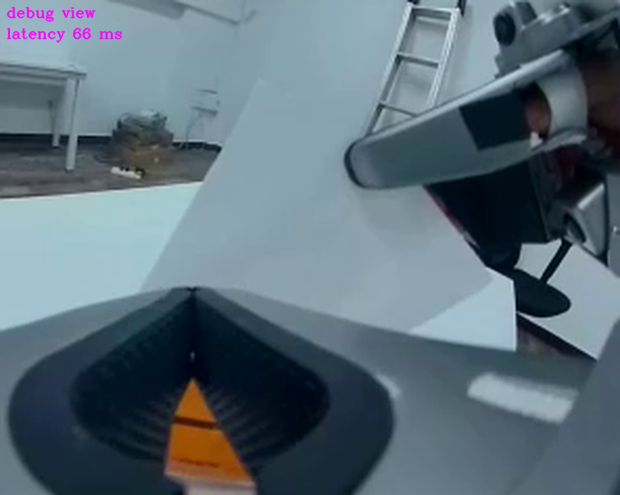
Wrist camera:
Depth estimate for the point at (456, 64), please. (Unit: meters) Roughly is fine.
1.8 meters
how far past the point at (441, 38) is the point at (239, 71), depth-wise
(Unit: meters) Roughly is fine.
0.7 meters
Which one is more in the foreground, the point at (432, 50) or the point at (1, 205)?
the point at (1, 205)
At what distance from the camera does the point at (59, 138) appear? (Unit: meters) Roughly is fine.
1.7 meters
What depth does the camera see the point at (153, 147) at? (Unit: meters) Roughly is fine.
2.1 meters
